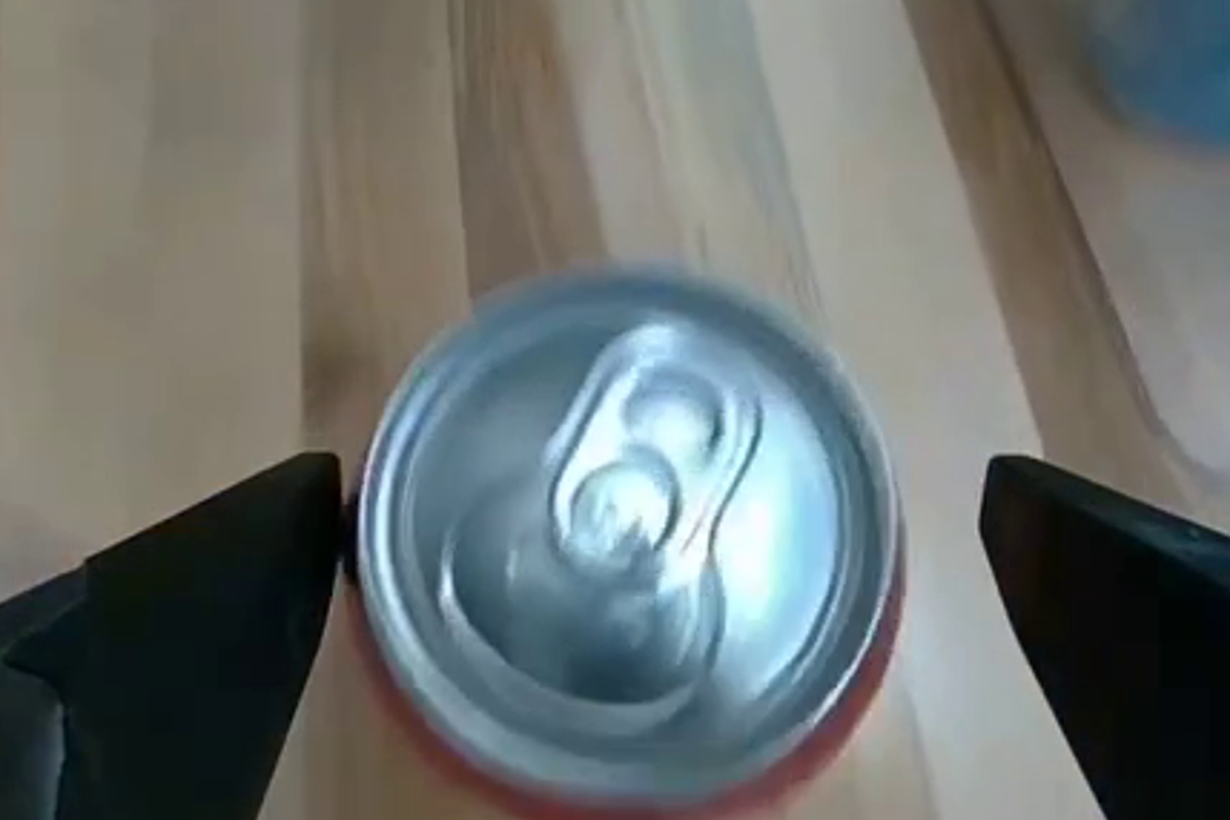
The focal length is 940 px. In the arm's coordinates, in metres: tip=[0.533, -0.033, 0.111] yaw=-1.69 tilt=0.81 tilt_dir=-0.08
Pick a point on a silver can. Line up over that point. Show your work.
Silver can: at (629, 514)
Going straight down, the gripper lands at: (661, 495)
Offset right in the image ≈ -0.004 m
Offset up in the image ≈ -0.006 m
Image right, in the arm's axes = (cos(yaw), sin(yaw)) = (cos(-1.69), sin(-1.69)) = (-0.119, -0.993)
Image up, in the arm's axes = (-sin(yaw), cos(yaw)) = (0.993, -0.119)
Move = offset right × image right + offset up × image up = -0.004 × (-0.119, -0.993) + (-0.006) × (0.993, -0.119) = (-0.005, 0.005) m
Target = tip + move = (0.533, -0.033) + (-0.005, 0.005) = (0.528, -0.028) m
Distance to move = √((-0.005)² + 0.005²) = 0.007 m
Lined up already (within 0.02 m)? 0.007 < 0.02, so yes
